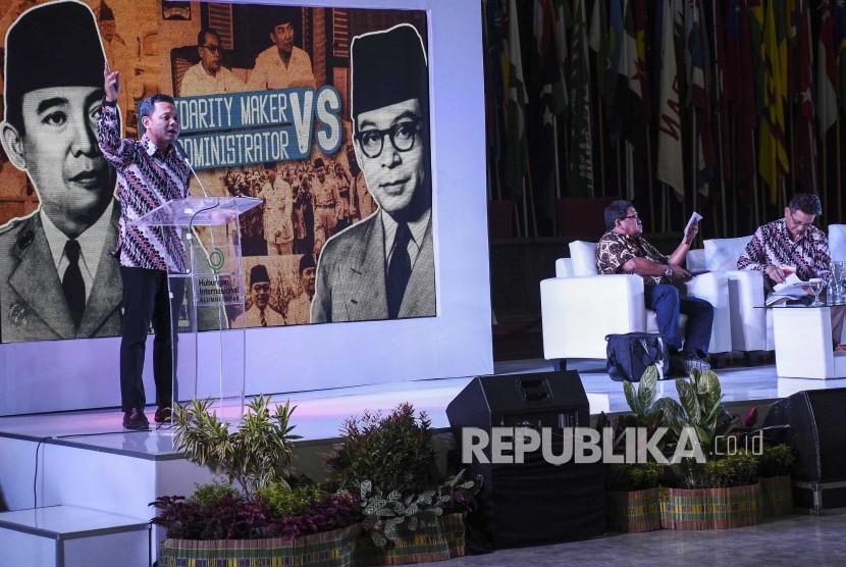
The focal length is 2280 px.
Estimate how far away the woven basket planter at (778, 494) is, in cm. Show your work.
Opposite edges: (775, 476), (780, 517)
True size ≈ 15.1 cm
Apparent size = √((780 − 775)² + (517 − 476)²) = 41 px
Distance from the camera = focal length × true size / apparent size = 2280 × 15.1 / 41 = 839.7 cm
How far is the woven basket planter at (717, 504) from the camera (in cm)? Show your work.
Opposite edges: (660, 511), (762, 505)
True size ≈ 36.0 cm
Apparent size = √((762 − 660)² + (511 − 505)²) = 102 px
Distance from the camera = focal length × true size / apparent size = 2280 × 36.0 / 102 = 804.7 cm
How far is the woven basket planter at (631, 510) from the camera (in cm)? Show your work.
Opposite edges: (608, 511), (660, 511)
True size ≈ 18.4 cm
Apparent size = 660 − 608 = 52 px
Distance from the camera = focal length × true size / apparent size = 2280 × 18.4 / 52 = 806.8 cm
